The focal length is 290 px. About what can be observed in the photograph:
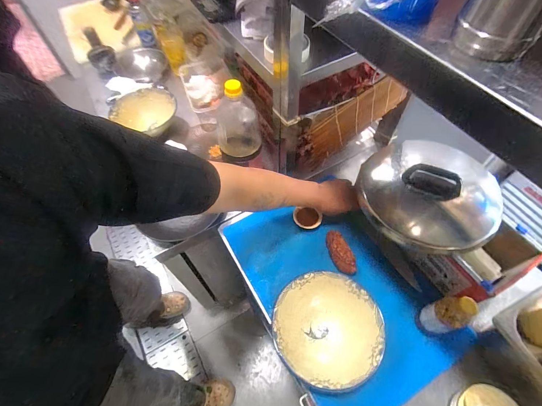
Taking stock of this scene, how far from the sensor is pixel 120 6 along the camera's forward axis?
54.17 inches

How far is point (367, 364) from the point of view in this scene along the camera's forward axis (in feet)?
1.66

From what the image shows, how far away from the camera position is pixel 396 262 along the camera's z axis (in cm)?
67.1

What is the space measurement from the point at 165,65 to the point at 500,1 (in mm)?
1188

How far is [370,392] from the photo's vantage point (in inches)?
21.95

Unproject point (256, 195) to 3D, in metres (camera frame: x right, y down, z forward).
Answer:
(-0.025, -0.012, 0.491)

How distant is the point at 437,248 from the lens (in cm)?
54.3

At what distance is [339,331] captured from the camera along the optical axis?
0.56 m

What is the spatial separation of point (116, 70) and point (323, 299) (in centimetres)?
111.9

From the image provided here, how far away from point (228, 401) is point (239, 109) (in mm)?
1149

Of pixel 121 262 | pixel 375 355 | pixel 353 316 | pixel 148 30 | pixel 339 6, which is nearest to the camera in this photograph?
pixel 339 6

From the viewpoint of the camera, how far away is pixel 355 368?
0.51 m

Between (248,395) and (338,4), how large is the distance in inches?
54.90

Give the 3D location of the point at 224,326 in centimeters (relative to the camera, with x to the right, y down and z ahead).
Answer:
(-22.1, 58.6, 138.5)

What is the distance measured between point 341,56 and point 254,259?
18.45 inches

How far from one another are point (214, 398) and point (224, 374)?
0.11m

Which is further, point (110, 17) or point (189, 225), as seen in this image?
point (110, 17)

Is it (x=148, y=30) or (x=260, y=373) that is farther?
(x=260, y=373)

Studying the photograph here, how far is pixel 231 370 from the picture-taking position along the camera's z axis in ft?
4.22

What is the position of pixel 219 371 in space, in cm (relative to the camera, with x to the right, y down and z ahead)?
(-23.0, 74.8, 128.8)

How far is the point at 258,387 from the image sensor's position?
124.5cm

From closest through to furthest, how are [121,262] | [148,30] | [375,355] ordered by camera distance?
[375,355]
[121,262]
[148,30]
